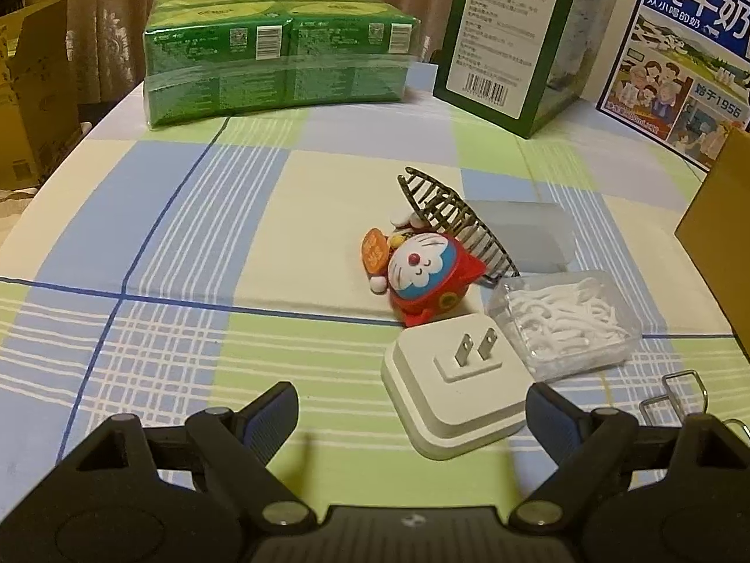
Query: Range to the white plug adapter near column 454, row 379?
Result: 18.6 centimetres
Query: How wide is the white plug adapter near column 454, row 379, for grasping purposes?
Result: 6.3 centimetres
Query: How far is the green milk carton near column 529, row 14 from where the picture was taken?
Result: 35.0 centimetres
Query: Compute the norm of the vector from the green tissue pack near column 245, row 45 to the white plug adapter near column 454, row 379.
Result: 31.9 centimetres
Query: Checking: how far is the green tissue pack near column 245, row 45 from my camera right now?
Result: 31.0 centimetres
